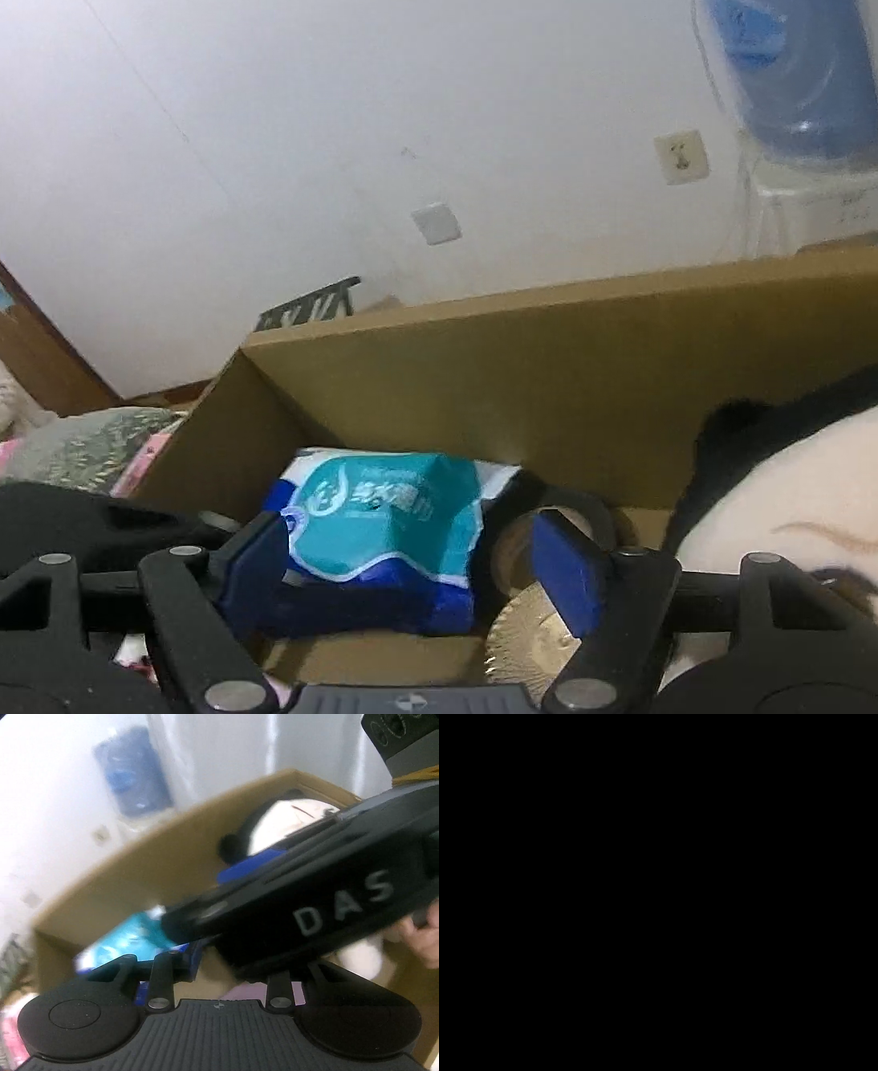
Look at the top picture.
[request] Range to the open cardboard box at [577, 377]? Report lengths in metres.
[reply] 0.200 metres
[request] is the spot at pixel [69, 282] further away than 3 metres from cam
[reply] no
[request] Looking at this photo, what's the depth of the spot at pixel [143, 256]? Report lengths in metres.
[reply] 1.496 metres
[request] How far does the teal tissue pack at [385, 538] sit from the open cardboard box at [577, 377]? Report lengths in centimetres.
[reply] 9.6 centimetres
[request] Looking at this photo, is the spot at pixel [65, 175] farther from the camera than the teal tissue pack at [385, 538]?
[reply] yes
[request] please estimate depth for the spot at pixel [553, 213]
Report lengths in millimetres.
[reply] 1046 millimetres
